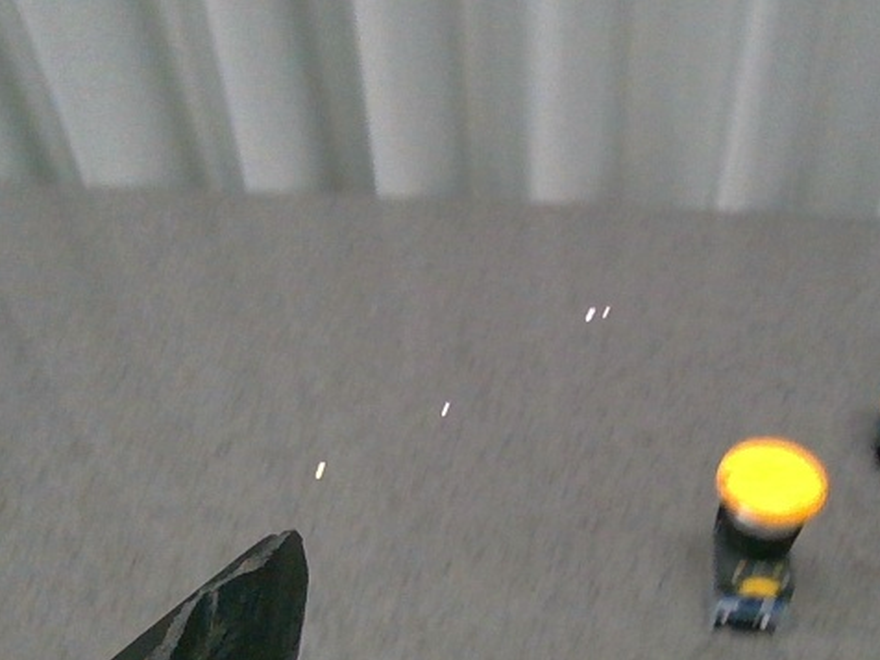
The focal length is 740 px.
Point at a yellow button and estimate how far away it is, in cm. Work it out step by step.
Location: (771, 483)
Endpoints: (718, 483), (827, 483)
Span in the image = 827 − 718 = 109 px
Actual span ≈ 3.8 cm
Depth = focal length × actual span / span in the image = 740 × 3.8 / 109 = 25.8 cm
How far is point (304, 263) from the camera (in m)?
0.571
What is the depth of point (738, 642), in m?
0.293
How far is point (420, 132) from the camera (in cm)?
63.6
